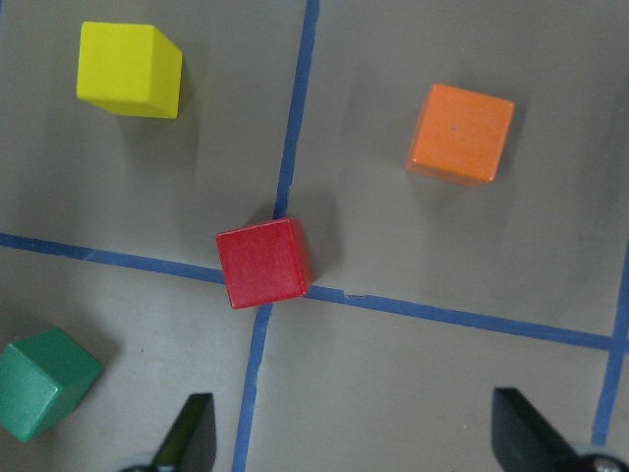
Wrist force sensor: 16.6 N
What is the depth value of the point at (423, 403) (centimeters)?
32.2
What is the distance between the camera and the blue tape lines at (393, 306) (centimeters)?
32.1
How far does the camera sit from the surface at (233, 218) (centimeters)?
33.0
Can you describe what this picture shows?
Four colored cubes, in yellow, orange, red and green, sit on a gray surface marked with blue lines, with dark gripper fingers at the bottom edge.
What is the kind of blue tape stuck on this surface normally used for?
Tape like this is normally used for marking lines or masking off areas.
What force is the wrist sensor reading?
16.6 N
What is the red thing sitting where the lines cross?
A small cube-shaped block
